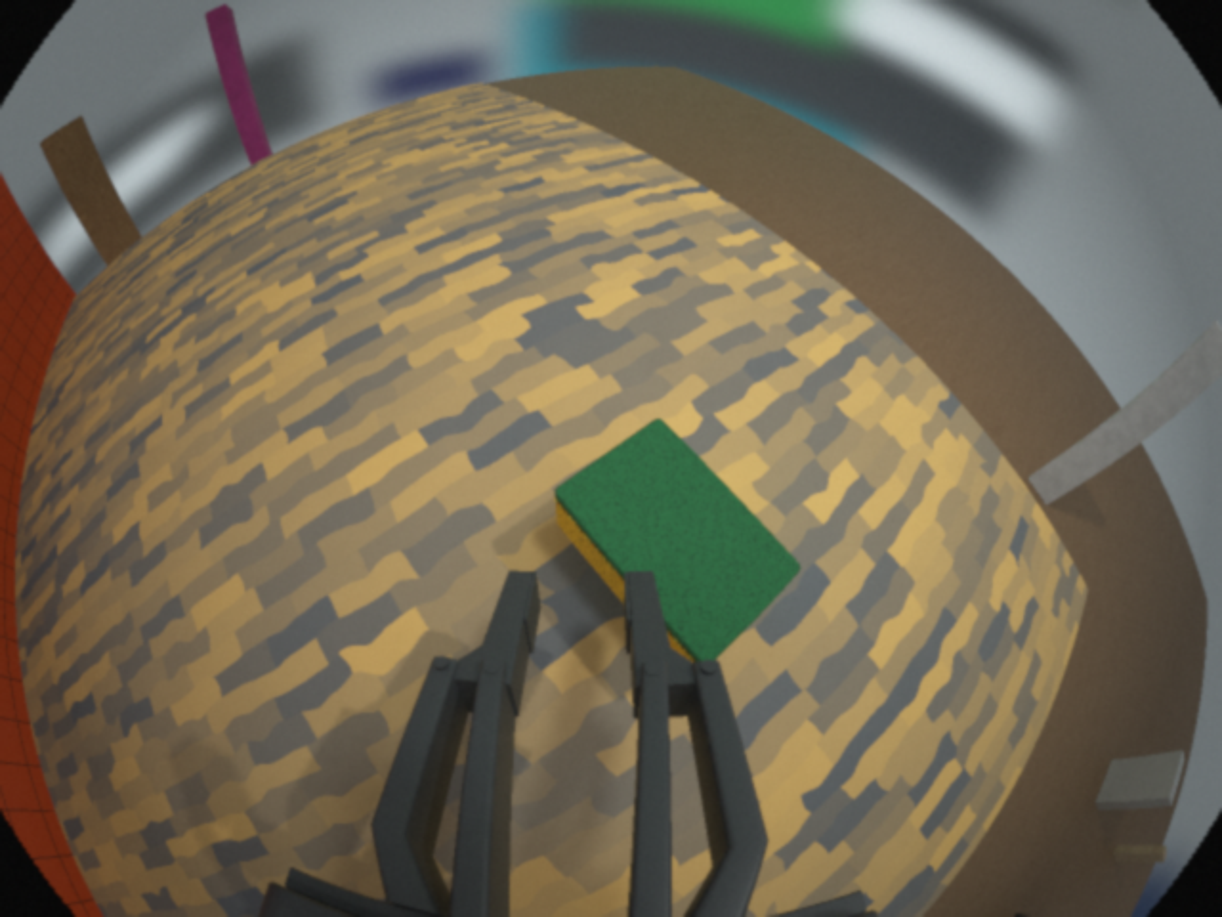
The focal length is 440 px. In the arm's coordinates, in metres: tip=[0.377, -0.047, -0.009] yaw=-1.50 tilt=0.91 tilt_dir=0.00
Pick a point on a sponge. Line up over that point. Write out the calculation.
Sponge: at (674, 537)
Where the gripper would land if it went straight down: (578, 609)
Offset right in the picture ≈ 0.039 m
Offset up in the picture ≈ 0.024 m
Picture right, in the arm's axes = (cos(yaw), sin(yaw)) = (cos(-1.50), sin(-1.50)) = (0.071, -0.997)
Picture up, in the arm's axes = (-sin(yaw), cos(yaw)) = (0.997, 0.071)
Move = offset right * picture right + offset up * picture up = 0.039 * (0.071, -0.997) + 0.024 * (0.997, 0.071) = (0.027, -0.037) m
New position = tip + move = (0.377, -0.047) + (0.027, -0.037) = (0.404, -0.084) m
Distance to move = sqrt(0.027^2 + (-0.037)^2) = 0.046 m
Lined up before the move (within 0.02 m)? 0.046 >= 0.02, so no
